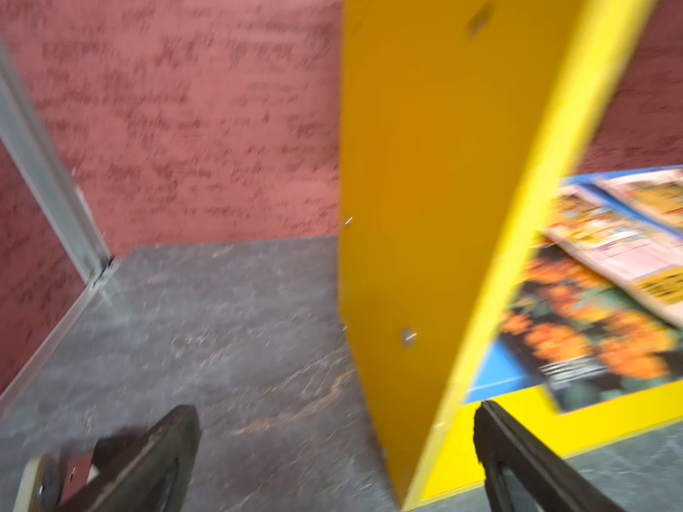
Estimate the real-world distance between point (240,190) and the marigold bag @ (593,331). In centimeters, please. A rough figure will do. That's roughly 45 centimeters.
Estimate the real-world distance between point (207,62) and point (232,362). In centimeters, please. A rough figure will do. That's roughly 35 centimeters.
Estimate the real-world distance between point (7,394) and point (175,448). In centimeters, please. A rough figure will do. That's roughly 35 centimeters.
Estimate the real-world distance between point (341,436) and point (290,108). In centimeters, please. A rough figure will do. That's roughly 39 centimeters.
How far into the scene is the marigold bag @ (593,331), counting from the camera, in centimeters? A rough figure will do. About 16 centimeters from the camera.
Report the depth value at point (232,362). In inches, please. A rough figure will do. Somewhere near 12 inches.
